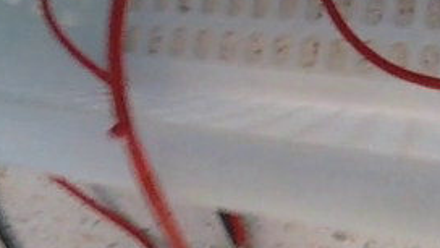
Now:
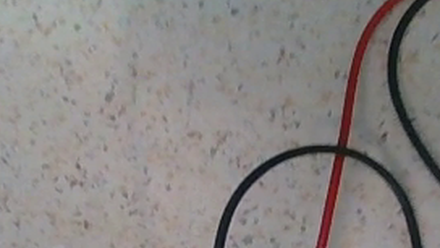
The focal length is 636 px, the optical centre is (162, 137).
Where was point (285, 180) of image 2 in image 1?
out of view
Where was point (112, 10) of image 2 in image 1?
out of view
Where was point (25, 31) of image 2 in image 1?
out of view
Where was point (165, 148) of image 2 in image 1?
out of view
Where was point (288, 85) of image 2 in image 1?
out of view
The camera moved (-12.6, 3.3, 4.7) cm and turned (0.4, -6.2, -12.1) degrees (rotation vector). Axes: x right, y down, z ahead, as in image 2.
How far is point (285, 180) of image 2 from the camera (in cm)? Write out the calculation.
In image 1: out of view, so can't triangulate
Depth ≈ 22.8 cm
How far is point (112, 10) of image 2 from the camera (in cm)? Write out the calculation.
In image 1: out of view, so can't triangulate
Depth ≈ 27.8 cm
